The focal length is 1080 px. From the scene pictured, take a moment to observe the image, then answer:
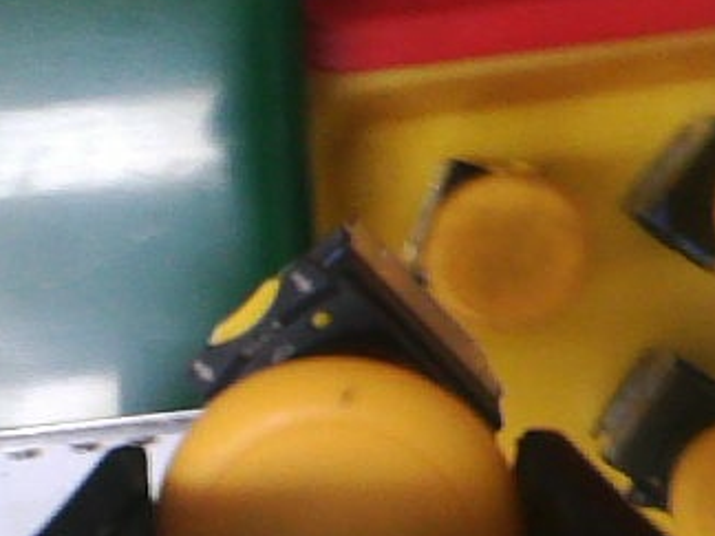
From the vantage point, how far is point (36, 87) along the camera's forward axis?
24.5cm

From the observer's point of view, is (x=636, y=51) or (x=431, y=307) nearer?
(x=431, y=307)

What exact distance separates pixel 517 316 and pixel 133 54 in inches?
4.18

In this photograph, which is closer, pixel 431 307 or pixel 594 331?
pixel 431 307

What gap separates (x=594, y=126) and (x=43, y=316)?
0.549ft

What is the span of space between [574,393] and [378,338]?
230 millimetres

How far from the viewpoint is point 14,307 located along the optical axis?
0.25 metres

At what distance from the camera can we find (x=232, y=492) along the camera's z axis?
0.328 feet

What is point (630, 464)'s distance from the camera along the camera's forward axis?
301mm

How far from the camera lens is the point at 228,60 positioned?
247 millimetres

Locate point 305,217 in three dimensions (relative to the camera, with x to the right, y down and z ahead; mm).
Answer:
(-12, -12, 258)

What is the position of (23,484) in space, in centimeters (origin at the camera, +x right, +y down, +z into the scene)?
(-10.1, 6.5, 32.8)

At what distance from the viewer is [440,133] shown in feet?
1.05

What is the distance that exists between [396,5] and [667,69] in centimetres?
8.1

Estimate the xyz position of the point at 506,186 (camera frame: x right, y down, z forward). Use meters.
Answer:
(0.034, -0.019, 0.247)

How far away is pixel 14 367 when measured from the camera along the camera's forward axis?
25.2 centimetres

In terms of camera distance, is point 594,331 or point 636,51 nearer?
point 636,51

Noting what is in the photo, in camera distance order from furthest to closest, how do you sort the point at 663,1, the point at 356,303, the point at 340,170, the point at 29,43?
1. the point at 340,170
2. the point at 663,1
3. the point at 29,43
4. the point at 356,303

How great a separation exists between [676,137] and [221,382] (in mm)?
237

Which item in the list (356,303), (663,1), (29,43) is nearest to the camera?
(356,303)

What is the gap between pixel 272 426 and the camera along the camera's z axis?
0.329 feet

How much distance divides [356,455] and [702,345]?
0.25 m

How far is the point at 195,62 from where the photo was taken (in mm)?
246
